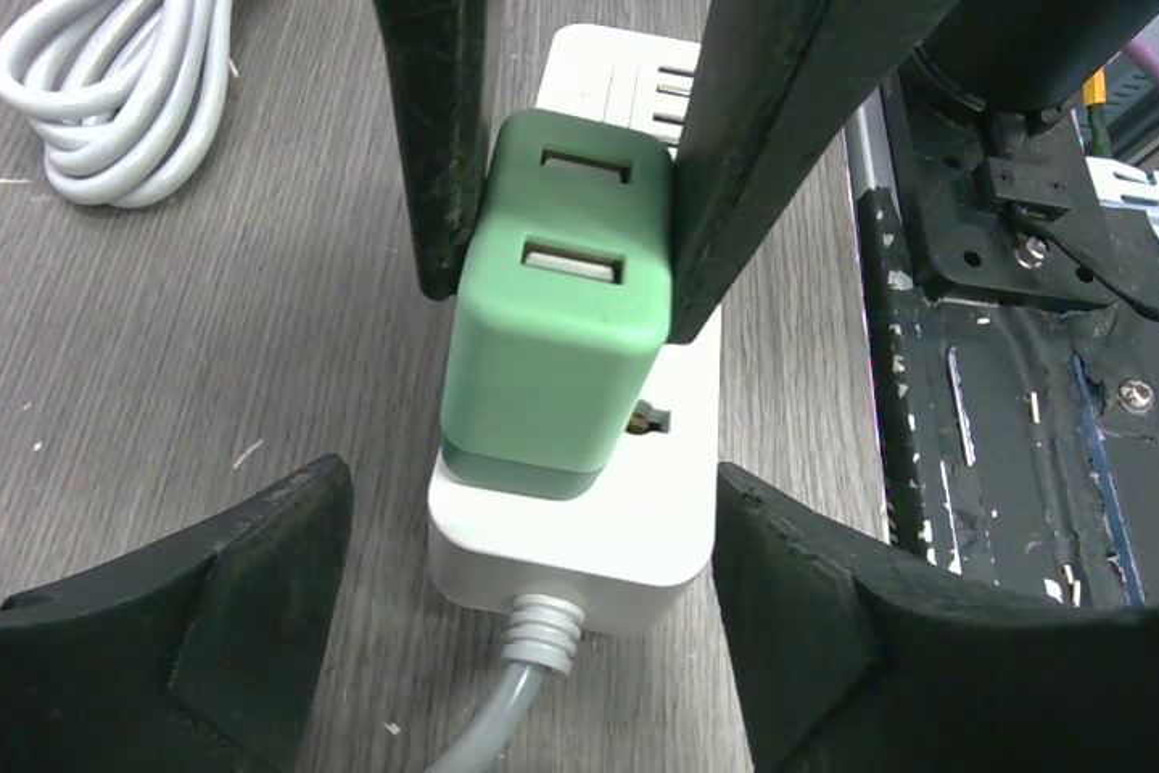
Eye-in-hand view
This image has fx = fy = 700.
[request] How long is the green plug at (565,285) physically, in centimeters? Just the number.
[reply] 5.6
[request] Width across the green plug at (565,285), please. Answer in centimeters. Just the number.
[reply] 2.5
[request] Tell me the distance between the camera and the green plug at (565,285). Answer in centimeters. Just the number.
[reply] 8.2
